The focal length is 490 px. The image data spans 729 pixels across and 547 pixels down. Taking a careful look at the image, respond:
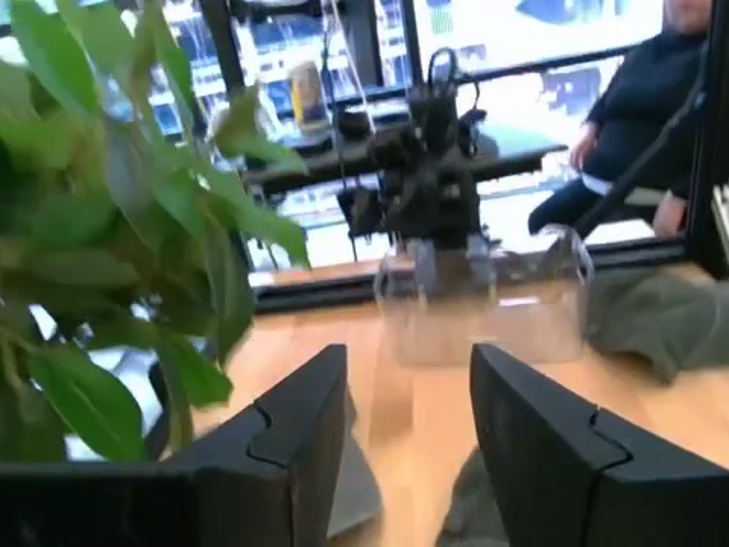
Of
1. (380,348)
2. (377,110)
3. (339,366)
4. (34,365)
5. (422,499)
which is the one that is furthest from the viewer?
(377,110)

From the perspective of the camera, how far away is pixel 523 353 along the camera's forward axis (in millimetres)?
574

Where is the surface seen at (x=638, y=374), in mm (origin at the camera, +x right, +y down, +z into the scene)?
(306, 113, 542)

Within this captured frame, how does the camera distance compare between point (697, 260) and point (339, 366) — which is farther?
point (697, 260)

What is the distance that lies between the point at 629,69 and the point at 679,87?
0.663 ft

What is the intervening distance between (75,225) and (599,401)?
51.7cm

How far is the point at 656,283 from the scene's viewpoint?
1.938 ft

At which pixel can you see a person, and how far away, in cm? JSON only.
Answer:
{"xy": [675, 76], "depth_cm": 125.1}

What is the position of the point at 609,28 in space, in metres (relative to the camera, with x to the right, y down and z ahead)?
(1.489, -1.490, 2.968)

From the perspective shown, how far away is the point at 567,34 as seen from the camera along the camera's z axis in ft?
9.864

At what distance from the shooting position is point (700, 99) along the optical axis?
631 mm

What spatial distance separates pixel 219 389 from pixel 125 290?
56mm

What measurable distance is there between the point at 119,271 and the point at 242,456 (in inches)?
5.32

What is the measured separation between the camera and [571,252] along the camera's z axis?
0.699m

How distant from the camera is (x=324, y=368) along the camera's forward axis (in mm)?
88

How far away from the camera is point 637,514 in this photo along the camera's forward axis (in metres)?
0.051

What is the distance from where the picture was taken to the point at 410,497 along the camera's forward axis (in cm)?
45.4

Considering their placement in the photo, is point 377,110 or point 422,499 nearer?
point 422,499
